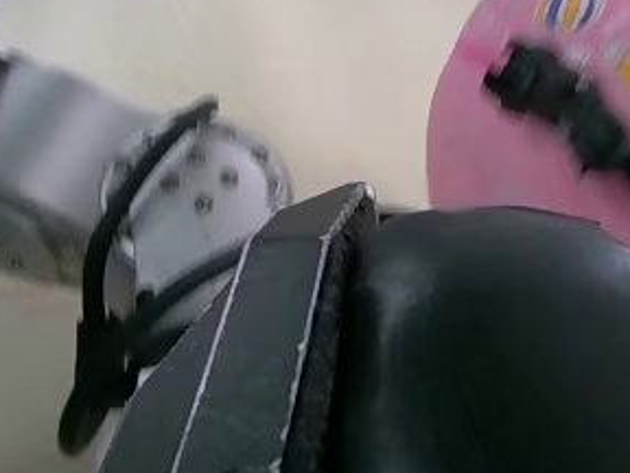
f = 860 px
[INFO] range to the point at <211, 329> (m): 0.072
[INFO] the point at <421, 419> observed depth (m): 0.068
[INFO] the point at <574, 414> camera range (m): 0.066
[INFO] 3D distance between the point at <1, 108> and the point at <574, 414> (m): 0.241
